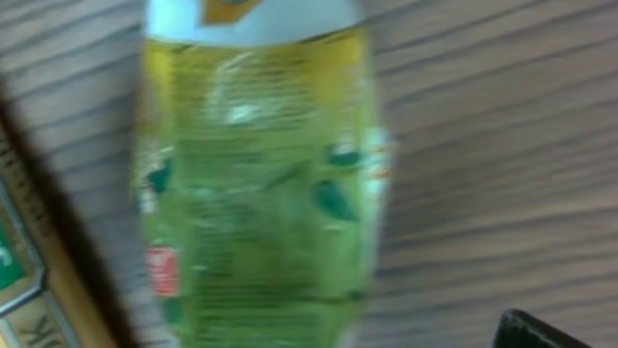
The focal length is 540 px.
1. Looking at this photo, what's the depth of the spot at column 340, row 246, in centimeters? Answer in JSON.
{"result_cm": 14.9}
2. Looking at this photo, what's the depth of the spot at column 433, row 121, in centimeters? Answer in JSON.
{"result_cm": 19.0}
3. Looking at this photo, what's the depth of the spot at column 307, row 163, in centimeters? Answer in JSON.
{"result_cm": 14.1}
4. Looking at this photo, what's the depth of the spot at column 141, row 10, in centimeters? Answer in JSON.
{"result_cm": 16.5}
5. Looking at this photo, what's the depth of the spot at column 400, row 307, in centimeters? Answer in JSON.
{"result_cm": 21.0}
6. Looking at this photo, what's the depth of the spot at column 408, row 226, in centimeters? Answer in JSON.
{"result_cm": 20.0}
